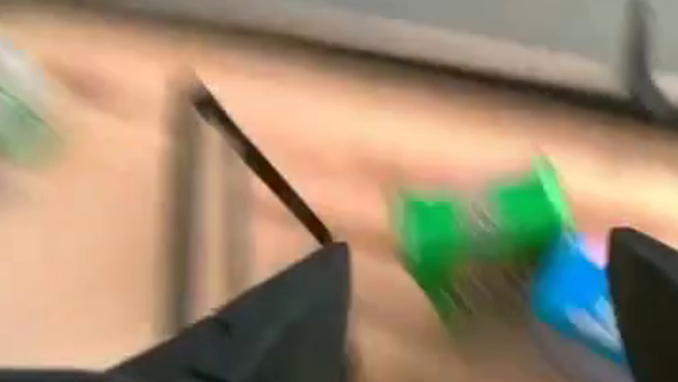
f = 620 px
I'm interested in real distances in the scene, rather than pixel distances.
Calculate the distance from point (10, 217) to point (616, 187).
About 0.435 metres

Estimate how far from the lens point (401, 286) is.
About 0.380 metres

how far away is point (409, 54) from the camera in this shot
About 0.450 metres

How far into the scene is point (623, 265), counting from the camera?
About 0.092 metres

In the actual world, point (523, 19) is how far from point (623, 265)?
About 1.488 metres

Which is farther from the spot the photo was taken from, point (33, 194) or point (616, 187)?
Point (33, 194)

